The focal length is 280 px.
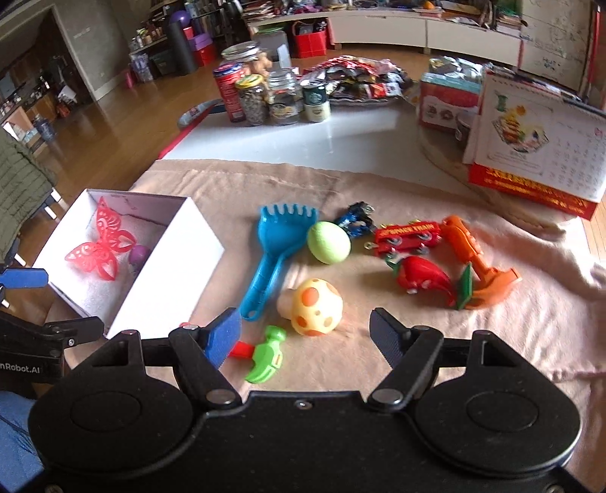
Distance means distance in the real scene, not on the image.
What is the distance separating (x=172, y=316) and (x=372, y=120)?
1.642 ft

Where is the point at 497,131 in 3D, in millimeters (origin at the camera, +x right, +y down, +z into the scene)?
(236, -153, 268)

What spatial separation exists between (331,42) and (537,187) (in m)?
2.025

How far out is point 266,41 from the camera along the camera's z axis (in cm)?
60.0

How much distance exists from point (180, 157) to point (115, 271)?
320mm

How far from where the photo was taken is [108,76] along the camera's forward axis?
2.719 m

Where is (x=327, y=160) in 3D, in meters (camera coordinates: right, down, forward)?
(0.034, -0.160, 0.463)

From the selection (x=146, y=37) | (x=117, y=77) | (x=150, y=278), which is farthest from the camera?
(x=117, y=77)

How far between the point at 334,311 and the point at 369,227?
13.5cm

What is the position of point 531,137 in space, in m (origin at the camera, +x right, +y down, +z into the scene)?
(0.280, -0.145, 0.247)

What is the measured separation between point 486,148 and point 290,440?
0.374 meters

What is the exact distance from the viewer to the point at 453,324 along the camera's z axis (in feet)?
0.899

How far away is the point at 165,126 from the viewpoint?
4.555 ft

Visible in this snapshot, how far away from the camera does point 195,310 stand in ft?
1.098

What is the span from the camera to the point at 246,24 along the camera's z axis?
5.557 ft

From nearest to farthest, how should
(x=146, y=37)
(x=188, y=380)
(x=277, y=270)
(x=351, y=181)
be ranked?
(x=188, y=380) < (x=277, y=270) < (x=351, y=181) < (x=146, y=37)

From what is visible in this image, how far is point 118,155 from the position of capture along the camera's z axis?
1319mm

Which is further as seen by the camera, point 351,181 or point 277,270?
point 351,181

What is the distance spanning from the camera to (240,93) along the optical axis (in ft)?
1.681

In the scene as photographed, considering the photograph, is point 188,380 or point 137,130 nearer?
point 188,380

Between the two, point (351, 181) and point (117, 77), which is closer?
point (351, 181)

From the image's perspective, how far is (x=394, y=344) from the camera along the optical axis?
0.097 m

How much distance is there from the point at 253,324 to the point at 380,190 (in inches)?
10.22
